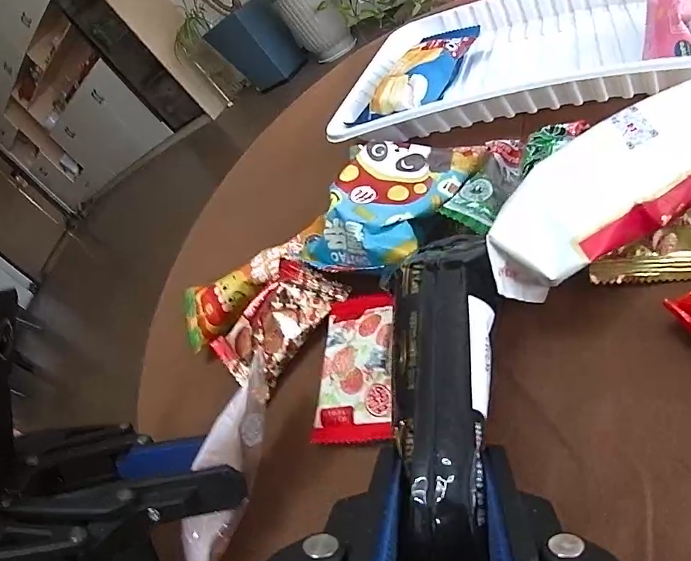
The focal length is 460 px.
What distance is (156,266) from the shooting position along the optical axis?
203.1cm

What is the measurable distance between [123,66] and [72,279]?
1.62 metres

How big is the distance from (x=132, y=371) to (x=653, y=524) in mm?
1850

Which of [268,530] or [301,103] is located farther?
[301,103]

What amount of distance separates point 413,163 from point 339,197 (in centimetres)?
3.5

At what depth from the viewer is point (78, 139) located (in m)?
3.61

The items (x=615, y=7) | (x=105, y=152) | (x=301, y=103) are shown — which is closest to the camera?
(x=615, y=7)

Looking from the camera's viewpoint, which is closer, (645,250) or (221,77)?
(645,250)

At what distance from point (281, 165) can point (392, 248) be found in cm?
22.4

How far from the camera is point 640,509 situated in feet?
0.31

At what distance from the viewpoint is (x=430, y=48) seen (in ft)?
1.00

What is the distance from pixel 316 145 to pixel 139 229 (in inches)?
100.00

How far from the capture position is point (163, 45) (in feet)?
8.55

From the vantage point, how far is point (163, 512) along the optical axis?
13.6 cm

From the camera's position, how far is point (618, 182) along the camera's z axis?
114 mm

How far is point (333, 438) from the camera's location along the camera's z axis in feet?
0.56

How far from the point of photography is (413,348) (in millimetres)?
114

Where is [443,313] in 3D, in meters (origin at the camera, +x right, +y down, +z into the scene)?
(0.026, 0.009, 0.120)

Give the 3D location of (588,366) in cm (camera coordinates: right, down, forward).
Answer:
(7.7, 2.7, 12.9)

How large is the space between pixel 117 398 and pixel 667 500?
6.240ft

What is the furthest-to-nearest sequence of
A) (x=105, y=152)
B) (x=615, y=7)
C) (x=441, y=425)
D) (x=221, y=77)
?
(x=105, y=152), (x=221, y=77), (x=615, y=7), (x=441, y=425)

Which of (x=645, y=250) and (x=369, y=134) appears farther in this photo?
(x=369, y=134)

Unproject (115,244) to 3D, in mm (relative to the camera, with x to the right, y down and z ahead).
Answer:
(-1540, -279, 2769)
